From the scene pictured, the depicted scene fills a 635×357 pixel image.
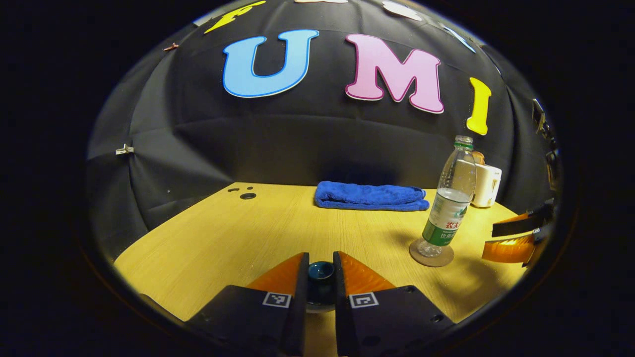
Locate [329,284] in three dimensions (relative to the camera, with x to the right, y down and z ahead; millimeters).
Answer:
(9, 87, 91)

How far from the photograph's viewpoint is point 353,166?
1.677 ft

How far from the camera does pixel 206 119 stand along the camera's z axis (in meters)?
0.432

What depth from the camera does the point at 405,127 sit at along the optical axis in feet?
1.409

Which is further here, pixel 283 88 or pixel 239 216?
pixel 283 88

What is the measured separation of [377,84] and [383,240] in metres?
0.483

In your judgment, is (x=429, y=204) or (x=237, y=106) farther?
(x=237, y=106)

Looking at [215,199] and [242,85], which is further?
[215,199]

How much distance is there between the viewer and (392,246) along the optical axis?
247 mm

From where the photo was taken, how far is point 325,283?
0.092 m

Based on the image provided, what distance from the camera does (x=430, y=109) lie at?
1.234ft

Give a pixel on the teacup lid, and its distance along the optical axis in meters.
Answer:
(320, 271), 0.107 meters

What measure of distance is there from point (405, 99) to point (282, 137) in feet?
1.400

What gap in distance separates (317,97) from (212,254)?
51.3 centimetres

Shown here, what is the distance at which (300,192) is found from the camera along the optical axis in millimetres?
521

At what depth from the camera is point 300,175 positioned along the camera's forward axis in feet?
1.793

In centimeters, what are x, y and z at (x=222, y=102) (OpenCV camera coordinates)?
(-32.9, -30.3, 40.6)

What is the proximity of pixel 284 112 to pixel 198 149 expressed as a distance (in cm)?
39.5
